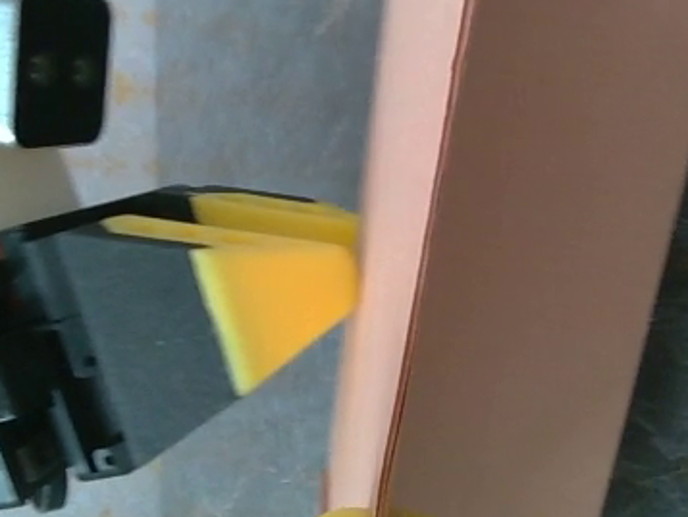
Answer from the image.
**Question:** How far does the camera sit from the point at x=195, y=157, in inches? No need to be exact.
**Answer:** 21 in from the camera.

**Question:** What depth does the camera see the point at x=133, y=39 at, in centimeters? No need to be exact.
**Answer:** I'd estimate 73 cm.

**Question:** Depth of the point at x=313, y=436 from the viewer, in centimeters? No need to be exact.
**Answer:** Around 34 cm.

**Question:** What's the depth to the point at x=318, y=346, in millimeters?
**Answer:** Roughly 332 mm from the viewpoint.

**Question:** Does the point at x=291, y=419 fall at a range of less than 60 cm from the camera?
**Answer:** Yes

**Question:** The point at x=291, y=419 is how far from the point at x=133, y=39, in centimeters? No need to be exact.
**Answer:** Looks like 49 cm.

